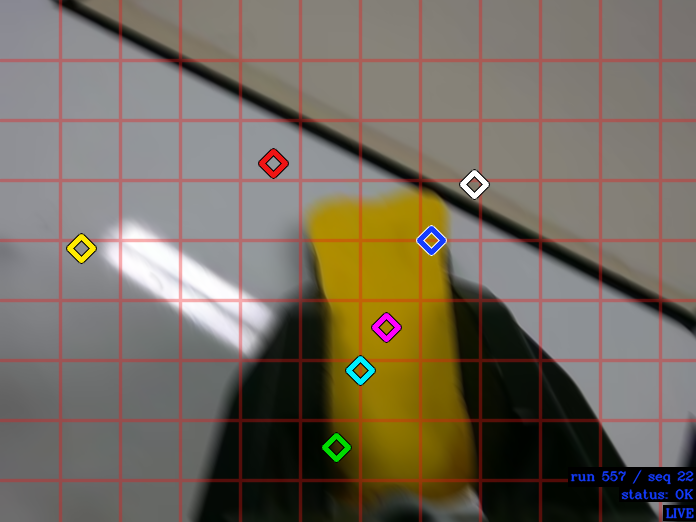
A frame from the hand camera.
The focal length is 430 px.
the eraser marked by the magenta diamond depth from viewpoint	0.089 metres
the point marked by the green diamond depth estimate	0.080 metres
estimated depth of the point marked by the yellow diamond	0.120 metres
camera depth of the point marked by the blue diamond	0.099 metres
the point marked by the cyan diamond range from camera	0.086 metres
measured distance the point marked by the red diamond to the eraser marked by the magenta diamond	0.068 metres
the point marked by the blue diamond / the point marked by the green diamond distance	0.049 metres
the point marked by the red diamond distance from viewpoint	0.132 metres
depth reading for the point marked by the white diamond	0.134 metres
